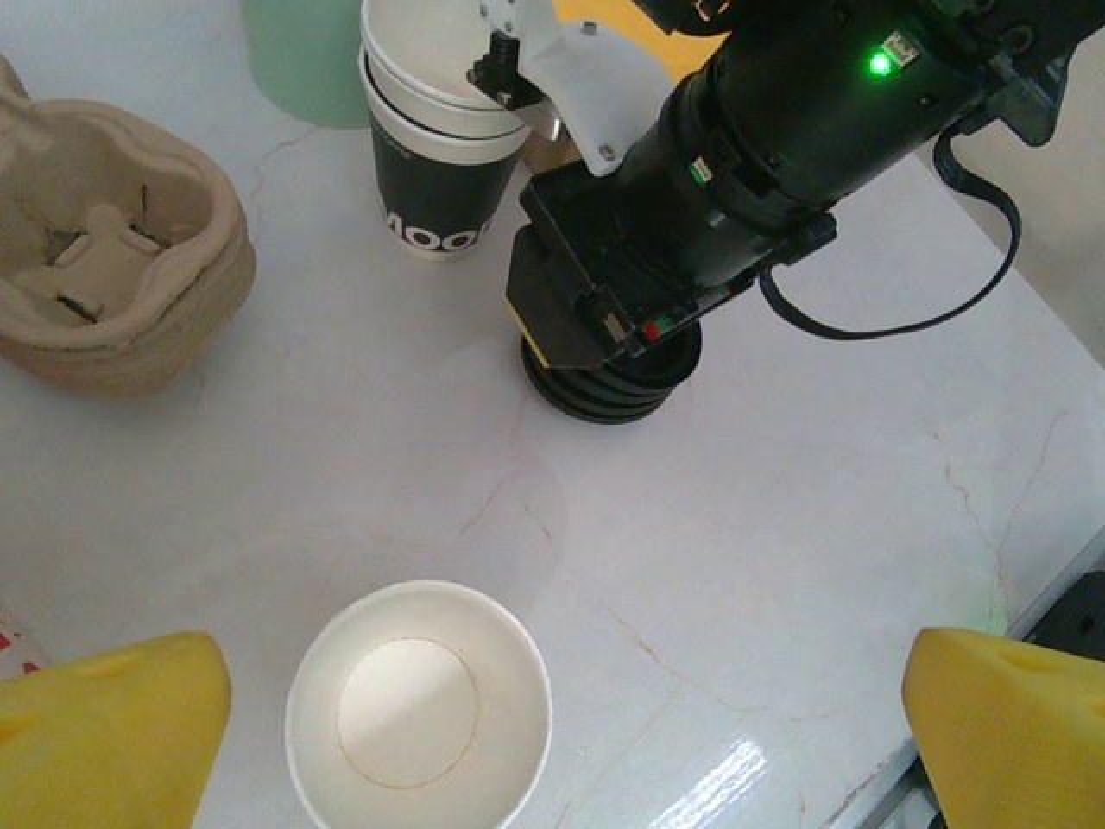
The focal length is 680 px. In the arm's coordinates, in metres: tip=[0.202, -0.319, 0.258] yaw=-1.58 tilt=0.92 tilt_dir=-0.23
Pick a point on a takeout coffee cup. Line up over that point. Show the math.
Takeout coffee cup: pixel (418, 727)
Going straight down, the gripper lands at: (418, 714)
Gap right in the image ≈ 0.000 m
Gap up in the image ≈ -0.006 m
Image right, in the arm's axes = (cos(yaw), sin(yaw)) = (cos(-1.58), sin(-1.58)) = (-0.009, -1.000)
Image up, in the arm's axes = (-sin(yaw), cos(yaw)) = (1.000, -0.009)
Move = gap right × image right + gap up × image up = 0.000 × (-0.009, -1.000) + (-0.006) × (1.000, -0.009) = (-0.006, 0.000) m
Target = tip + move = (0.202, -0.319) + (-0.006, 0.000) = (0.196, -0.319) m
Length of the move = √((-0.006)² + 0.000²) = 0.006 m
Lined up to begin with (within 0.02 m)? 0.006 < 0.02, so yes
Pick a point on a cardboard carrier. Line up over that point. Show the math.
Cardboard carrier: pixel (104, 258)
Going straight down, the gripper lands at: (418, 714)
Gap right in the image ≈ -0.157 m
Gap up in the image ≈ 0.184 m
Image right, in the arm's axes = (cos(yaw), sin(yaw)) = (cos(-1.58), sin(-1.58)) = (-0.009, -1.000)
Image up, in the arm's axes = (-sin(yaw), cos(yaw)) = (1.000, -0.009)
Move = gap right × image right + gap up × image up = -0.157 × (-0.009, -1.000) + 0.184 × (1.000, -0.009) = (0.185, 0.155) m
Target = tip + move = (0.202, -0.319) + (0.185, 0.155) = (0.387, -0.164) m
Length of the move = √(0.185² + 0.155²) = 0.241 m
Lined up to begin with (within 0.02 m)? 0.241 ≥ 0.02, so no
